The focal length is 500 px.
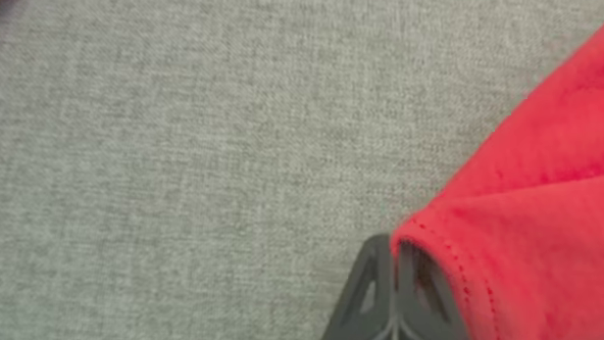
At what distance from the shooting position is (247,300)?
4.24 inches

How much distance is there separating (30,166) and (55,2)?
0.152ft

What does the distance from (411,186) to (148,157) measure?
0.062 m

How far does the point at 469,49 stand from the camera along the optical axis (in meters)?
0.136

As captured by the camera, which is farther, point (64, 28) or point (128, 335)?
point (64, 28)

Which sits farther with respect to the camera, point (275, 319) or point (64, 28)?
point (64, 28)

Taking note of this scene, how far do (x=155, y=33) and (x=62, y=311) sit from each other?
0.233 feet

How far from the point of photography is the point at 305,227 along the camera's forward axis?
11.4cm

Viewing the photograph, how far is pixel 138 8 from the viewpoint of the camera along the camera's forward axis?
0.140 metres

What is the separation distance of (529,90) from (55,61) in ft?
0.392

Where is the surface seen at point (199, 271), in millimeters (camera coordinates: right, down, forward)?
(-22, 22, 110)

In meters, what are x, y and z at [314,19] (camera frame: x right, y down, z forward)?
(0.004, -0.040, 0.139)

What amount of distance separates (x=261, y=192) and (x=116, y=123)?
0.038 metres

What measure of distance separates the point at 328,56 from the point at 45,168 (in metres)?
0.072

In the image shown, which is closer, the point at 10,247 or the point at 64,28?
the point at 10,247

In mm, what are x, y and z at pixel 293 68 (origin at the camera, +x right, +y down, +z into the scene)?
(-2, -26, 132)

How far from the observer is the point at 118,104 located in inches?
5.00

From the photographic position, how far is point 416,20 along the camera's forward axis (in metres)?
0.140

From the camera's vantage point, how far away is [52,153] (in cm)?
12.2

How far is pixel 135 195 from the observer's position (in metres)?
0.117

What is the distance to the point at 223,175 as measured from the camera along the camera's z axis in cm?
11.9
